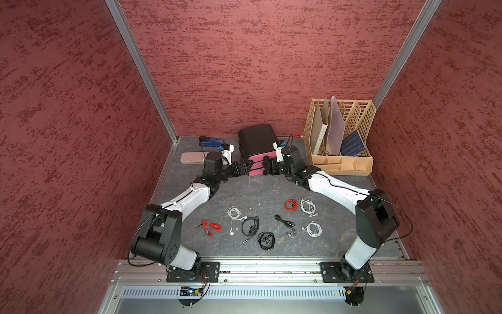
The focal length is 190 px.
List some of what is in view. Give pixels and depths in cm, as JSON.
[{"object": "beige paper folder", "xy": [322, 110], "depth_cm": 105.3}, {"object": "beige file organizer", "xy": [335, 134], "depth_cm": 104.0}, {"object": "translucent grey folder", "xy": [335, 134], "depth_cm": 104.5}, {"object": "dark blue notebook", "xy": [352, 144], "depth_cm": 103.9}]
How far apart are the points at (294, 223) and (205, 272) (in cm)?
42.5
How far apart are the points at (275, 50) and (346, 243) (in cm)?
90.9
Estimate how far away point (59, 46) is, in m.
0.54
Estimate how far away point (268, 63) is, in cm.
88.7
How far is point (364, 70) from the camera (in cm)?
92.6
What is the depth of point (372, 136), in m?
1.10
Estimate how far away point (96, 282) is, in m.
0.67
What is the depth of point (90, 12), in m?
0.65
